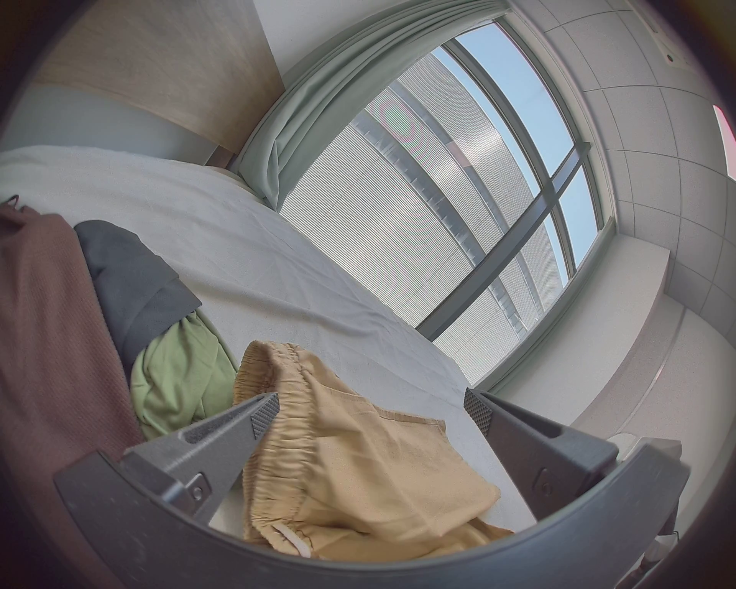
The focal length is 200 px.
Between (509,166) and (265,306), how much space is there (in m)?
1.75

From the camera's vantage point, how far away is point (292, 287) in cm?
41.7

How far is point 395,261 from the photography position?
3.981 ft

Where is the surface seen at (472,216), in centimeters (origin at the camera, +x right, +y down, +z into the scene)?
(71.8, -53.8, 121.3)

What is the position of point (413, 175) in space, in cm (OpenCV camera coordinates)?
(25.8, -67.8, 101.5)

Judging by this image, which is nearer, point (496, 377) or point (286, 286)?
point (286, 286)

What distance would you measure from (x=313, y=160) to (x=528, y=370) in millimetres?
2388

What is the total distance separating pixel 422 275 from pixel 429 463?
3.833 feet

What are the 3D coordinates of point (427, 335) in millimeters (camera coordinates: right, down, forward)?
(437, 299, 1411)

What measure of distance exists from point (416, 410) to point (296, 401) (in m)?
0.39

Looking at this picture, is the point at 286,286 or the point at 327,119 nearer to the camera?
the point at 286,286

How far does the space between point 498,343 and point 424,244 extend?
121.5 cm

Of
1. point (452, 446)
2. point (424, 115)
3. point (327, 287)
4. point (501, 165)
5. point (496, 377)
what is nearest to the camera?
point (452, 446)

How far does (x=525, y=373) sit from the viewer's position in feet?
5.06

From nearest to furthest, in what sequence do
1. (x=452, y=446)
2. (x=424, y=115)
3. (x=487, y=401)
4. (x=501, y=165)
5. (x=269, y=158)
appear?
1. (x=487, y=401)
2. (x=452, y=446)
3. (x=269, y=158)
4. (x=424, y=115)
5. (x=501, y=165)

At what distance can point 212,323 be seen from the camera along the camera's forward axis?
6.77 inches

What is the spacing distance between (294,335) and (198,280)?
0.527 ft

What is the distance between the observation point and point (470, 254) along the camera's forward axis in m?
1.34

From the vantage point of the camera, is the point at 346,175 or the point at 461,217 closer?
the point at 346,175

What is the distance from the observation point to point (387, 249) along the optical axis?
45.93 inches

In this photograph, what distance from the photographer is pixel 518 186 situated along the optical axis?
1.20 metres

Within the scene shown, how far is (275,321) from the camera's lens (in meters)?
0.29

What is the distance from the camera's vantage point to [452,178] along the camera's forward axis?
1074 mm
